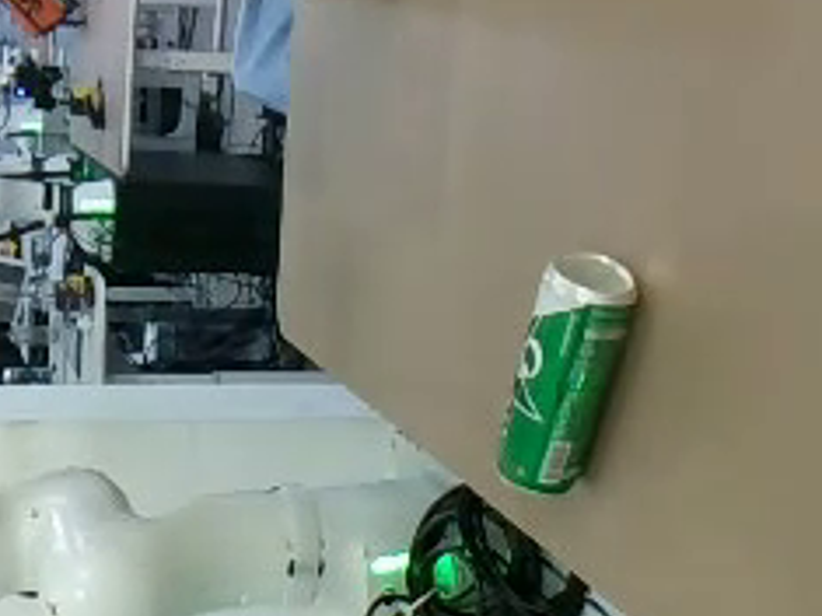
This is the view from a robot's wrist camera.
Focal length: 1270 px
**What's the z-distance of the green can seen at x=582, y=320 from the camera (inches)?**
Maybe 26.1 inches.

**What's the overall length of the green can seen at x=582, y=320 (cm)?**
It measures roughly 13.7 centimeters.

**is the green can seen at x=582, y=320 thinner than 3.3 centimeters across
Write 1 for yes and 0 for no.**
0

